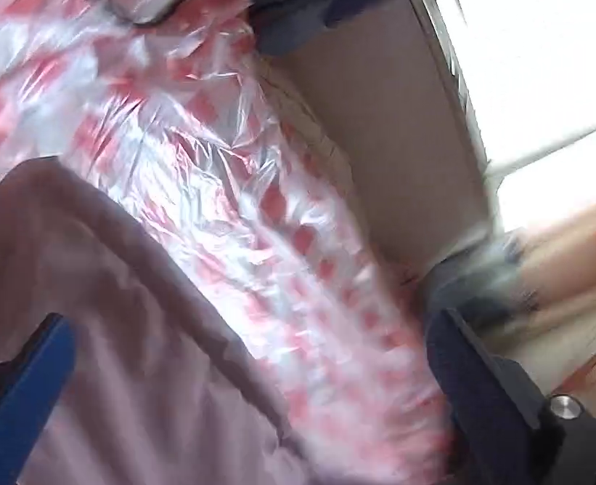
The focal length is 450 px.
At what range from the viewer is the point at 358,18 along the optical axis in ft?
3.196

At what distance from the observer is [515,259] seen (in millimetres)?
1390

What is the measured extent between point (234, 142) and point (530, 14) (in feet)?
3.639

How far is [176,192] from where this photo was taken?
1.668 feet

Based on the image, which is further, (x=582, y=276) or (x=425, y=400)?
(x=582, y=276)

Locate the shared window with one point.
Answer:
[576, 57]

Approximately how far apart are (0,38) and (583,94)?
5.382 feet

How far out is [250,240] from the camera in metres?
0.640

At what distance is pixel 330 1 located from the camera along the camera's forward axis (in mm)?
865

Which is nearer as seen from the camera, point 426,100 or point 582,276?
point 426,100

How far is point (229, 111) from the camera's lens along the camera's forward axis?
0.693m

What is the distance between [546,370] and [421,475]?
3.233 feet

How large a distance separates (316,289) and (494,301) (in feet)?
3.070

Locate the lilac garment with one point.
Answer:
(176, 435)

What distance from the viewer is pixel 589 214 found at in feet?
4.318

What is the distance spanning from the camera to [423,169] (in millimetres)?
1262

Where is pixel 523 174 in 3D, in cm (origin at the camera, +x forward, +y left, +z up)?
(138.8, -78.0, 21.3)

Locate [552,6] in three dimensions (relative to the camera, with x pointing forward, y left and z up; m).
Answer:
(1.131, -0.849, 0.720)

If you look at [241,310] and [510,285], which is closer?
[241,310]
